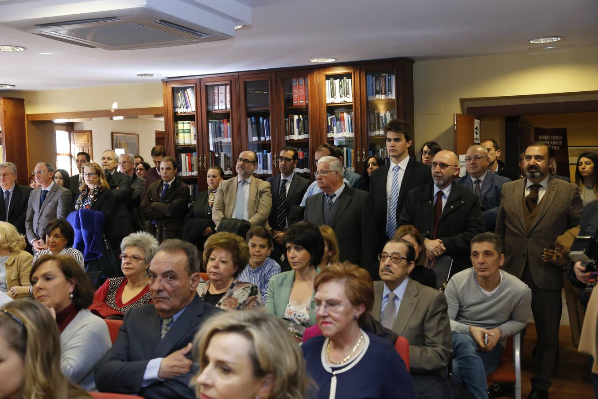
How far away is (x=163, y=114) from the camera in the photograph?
8438mm

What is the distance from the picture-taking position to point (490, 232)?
137 inches

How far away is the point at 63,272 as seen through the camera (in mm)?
2559

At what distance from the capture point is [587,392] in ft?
12.4

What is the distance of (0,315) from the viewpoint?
5.53 feet

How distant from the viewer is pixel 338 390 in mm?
1988

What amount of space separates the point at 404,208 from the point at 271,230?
1752mm

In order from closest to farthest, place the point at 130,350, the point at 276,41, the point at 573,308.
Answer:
the point at 130,350 < the point at 573,308 < the point at 276,41

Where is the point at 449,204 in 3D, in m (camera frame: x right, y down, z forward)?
(1.05, 0.03, 4.04)

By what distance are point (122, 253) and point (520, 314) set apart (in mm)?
2353

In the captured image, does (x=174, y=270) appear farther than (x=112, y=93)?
No

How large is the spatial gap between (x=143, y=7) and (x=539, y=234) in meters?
2.97

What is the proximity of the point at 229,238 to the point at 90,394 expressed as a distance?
1.53 meters

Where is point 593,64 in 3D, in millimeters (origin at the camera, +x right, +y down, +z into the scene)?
(3253, -1486, 6402)

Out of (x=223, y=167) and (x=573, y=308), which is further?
(x=223, y=167)

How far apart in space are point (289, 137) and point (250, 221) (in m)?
2.01

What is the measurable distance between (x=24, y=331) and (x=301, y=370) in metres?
0.84

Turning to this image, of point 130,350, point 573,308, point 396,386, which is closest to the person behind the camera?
point 396,386

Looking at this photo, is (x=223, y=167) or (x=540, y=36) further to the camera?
(x=223, y=167)

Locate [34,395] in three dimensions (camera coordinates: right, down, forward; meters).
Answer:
(-0.75, 0.56, 1.64)

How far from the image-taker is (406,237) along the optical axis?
10.9ft

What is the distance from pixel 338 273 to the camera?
224 cm

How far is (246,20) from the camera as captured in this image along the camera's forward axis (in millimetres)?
4465
